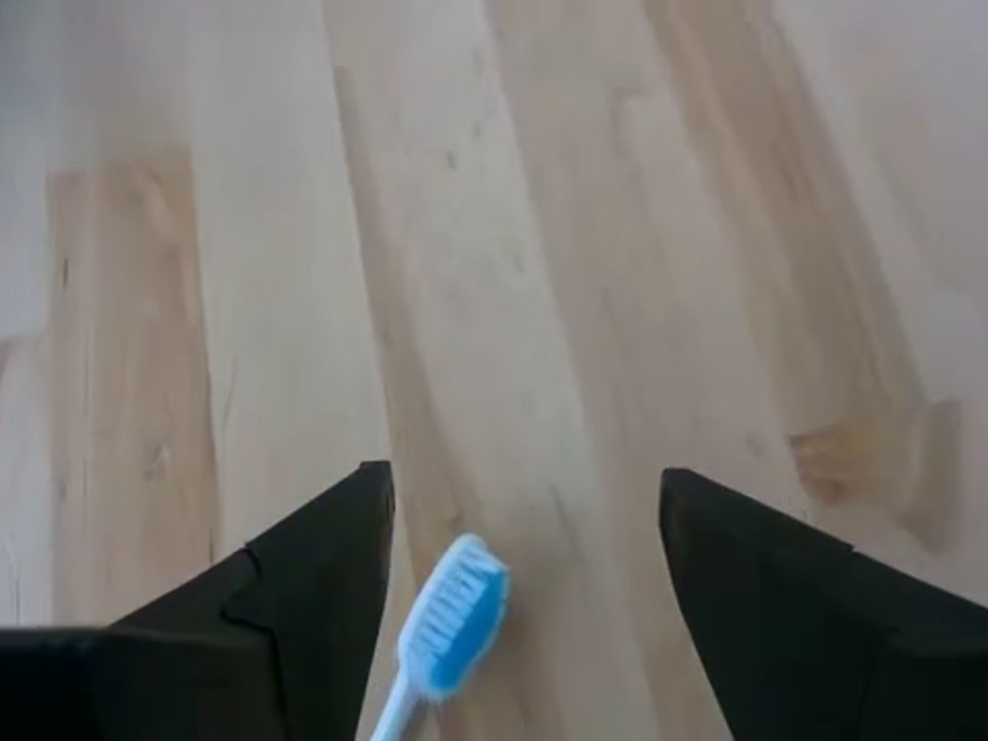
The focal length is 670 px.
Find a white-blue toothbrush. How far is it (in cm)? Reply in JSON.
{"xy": [445, 618], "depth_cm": 13.8}
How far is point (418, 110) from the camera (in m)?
0.19
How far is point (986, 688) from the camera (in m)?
0.05
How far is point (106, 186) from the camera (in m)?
0.19
